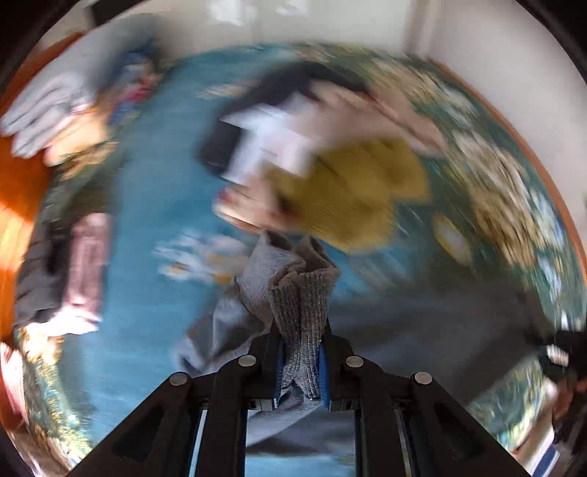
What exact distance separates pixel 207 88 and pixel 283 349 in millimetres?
741

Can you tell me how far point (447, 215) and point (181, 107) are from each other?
2.308 ft

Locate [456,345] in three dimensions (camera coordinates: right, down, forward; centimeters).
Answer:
(23.0, 13.1, 24.1)

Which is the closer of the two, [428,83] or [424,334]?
[424,334]

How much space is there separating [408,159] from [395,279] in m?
0.210

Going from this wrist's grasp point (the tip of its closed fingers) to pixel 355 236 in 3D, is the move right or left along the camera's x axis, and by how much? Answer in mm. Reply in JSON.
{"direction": "right", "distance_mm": 80}

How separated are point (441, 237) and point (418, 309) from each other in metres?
0.131

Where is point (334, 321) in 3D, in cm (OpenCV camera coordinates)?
(4.9, 8.4, 26.5)

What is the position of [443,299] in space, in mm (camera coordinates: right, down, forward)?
(213, 67, 269)

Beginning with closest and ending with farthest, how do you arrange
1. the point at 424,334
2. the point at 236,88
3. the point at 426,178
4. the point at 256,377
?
the point at 256,377, the point at 424,334, the point at 426,178, the point at 236,88

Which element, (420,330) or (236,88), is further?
(236,88)

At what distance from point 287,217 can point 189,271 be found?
0.536 ft

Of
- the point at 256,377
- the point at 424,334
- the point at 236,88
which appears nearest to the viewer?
the point at 256,377

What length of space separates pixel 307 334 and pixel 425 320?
243 millimetres

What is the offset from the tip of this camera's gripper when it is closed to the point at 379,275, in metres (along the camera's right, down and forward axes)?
(0.113, -0.004, 0.158)

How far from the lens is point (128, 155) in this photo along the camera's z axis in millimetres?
424

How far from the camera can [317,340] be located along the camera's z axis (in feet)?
0.312

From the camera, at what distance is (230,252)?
0.311 m

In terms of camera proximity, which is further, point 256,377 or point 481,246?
point 481,246

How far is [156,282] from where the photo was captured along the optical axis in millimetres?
301

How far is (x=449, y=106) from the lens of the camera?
1.606 feet

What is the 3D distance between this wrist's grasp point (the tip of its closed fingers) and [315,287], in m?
0.038

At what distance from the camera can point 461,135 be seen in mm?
424

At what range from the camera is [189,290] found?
0.967 ft

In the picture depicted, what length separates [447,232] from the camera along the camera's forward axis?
311mm

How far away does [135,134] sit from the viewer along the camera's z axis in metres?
0.456

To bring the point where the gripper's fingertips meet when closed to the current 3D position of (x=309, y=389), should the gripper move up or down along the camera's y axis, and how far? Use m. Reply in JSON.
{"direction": "down", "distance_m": 0.033}
